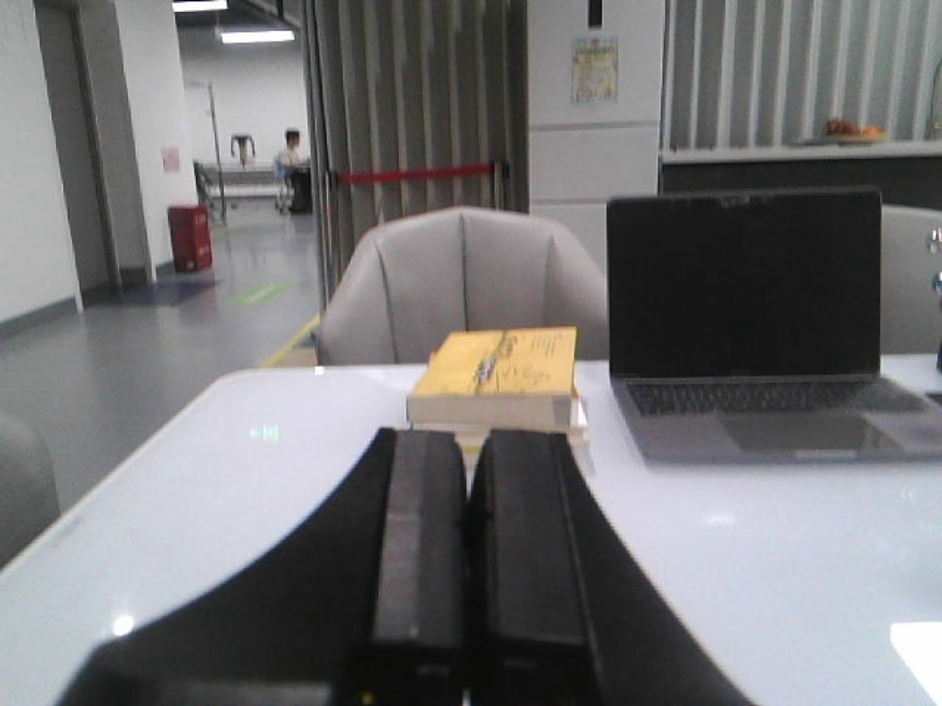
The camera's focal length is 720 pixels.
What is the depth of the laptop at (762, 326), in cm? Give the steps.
Physical size ≈ 29.7 cm
Edges: (610, 330), (879, 323)
Size in pixels = √((879 - 610)² + (330 - 323)²) = 269 px
Distance from the camera = focal length · physical size / size in pixels = 720 · 29.7 / 269 = 79.5 cm
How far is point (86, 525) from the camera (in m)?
0.560
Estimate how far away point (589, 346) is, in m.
1.123
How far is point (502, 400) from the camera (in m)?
0.624
